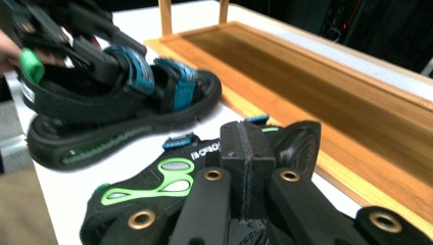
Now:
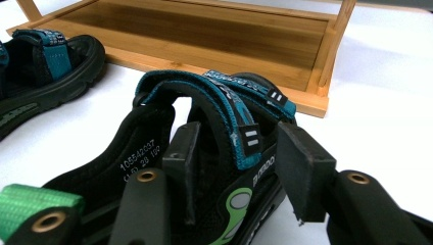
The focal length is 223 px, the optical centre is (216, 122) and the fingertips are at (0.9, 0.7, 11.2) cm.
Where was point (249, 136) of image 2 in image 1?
out of view
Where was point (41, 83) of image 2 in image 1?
[163, 110]
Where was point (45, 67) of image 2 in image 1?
[171, 98]
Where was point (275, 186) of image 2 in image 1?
out of view
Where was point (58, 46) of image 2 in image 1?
[190, 84]
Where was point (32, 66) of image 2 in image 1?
[160, 91]
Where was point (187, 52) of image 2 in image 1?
[298, 117]
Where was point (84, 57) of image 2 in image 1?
[203, 95]
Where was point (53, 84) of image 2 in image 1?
[172, 114]
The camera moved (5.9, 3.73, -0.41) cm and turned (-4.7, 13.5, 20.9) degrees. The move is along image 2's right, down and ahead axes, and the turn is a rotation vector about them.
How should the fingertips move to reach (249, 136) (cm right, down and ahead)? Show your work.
Match in image 1: out of view, so can't triangulate
Depth: about 9.3 cm
Right of the camera = (x - centre x) * depth / focal length = (249 - 216) * 9.3 / 223 = 1.4 cm
Down from the camera = (y - centre y) * depth / focal length = (136 - 122) * 9.3 / 223 = 0.6 cm
From the fingertips = (right, down, depth) - fingertips = (1.4, 0.6, 9.3) - (0.9, 0.7, 11.2) = (0.5, -0.1, -1.9) cm
Would closing now pinch that exact spot? yes
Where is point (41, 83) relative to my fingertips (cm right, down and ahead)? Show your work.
Match in image 1: (163, 110)
Lens distortion: small
Without the rotation = (163, 110) rotated by (4.7, -13.5, -20.9) degrees = (99, 122)
Shift in x = 99 - 41 = 58 px
Pixels from centre = 99 - 216 = -117 px
Depth = (focal length * move right - pixels from centre * move ahead) / shift = (223 * 5.9 - (-117) * (-0.41)) / 58 = (1315.7 - 47.97) / 58 = 1267.73 / 58 = 21.9 cm
Right of the camera: about -17.4 cm
Down from the camera: about -3.9 cm
From the fingertips = (right, down, depth) - fingertips = (-17.4, -3.9, 21.9) - (0.9, 0.7, 11.2) = (-18.3, -4.6, 10.7) cm
Would closing now pinch that exact spot? no
